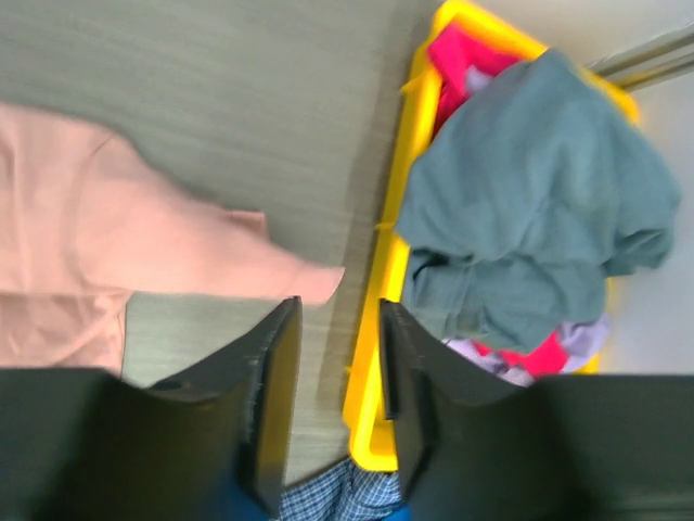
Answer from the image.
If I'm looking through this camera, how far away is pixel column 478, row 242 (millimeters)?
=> 309
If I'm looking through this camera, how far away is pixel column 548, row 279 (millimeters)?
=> 350
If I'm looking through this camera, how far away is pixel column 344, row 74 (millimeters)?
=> 363
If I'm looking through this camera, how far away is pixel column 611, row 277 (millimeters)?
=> 416
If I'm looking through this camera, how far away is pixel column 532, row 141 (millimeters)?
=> 292
